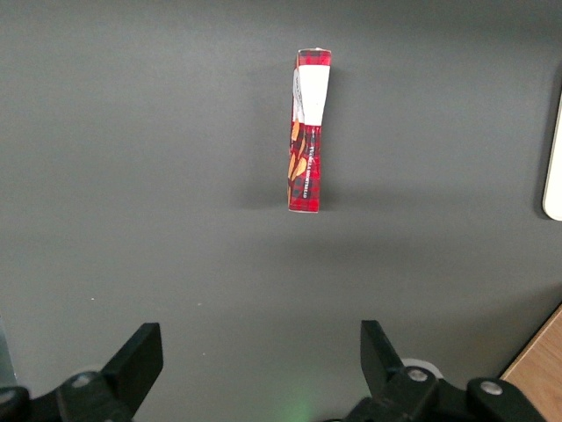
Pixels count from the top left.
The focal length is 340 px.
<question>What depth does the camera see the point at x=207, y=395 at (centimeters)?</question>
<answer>Roughly 68.9 centimeters</answer>
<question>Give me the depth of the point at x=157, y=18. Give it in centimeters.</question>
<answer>Roughly 50.0 centimeters</answer>
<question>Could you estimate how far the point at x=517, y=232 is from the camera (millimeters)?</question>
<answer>Roughly 583 millimeters</answer>
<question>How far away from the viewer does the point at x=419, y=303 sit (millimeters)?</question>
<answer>Roughly 624 millimeters</answer>
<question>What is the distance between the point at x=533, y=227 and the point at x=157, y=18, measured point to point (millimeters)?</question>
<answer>Roughly 694 millimeters</answer>
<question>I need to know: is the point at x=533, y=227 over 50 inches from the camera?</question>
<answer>No</answer>
